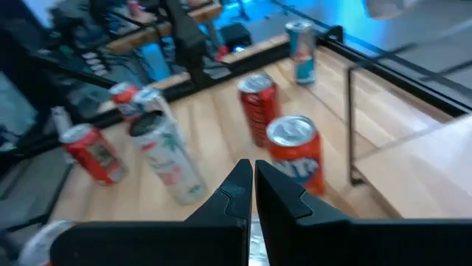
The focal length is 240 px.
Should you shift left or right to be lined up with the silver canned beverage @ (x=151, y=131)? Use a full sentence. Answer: In the photo, the silver canned beverage @ (x=151, y=131) is found to the left of the gripper.
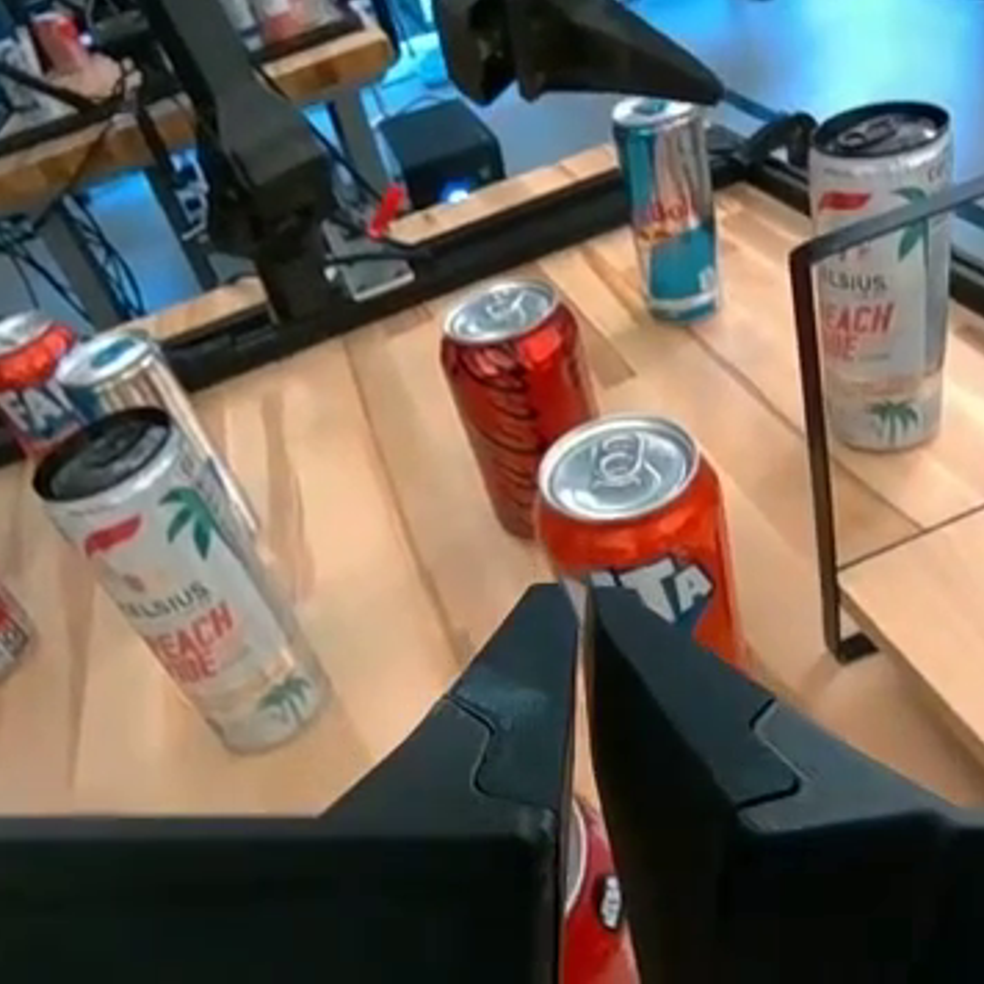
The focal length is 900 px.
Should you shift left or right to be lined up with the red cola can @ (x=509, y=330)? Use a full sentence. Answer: In the photo, the red cola can @ (x=509, y=330) is found to the left of the gripper.
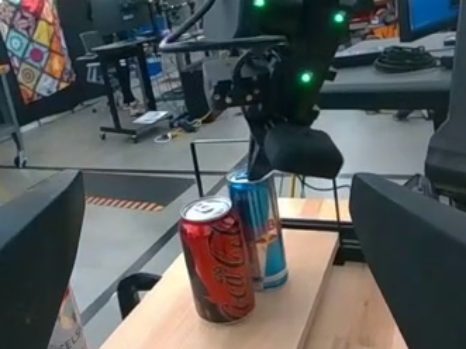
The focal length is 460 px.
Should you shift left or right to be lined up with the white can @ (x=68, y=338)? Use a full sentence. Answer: In the photo, the white can @ (x=68, y=338) is found to the left of the gripper.
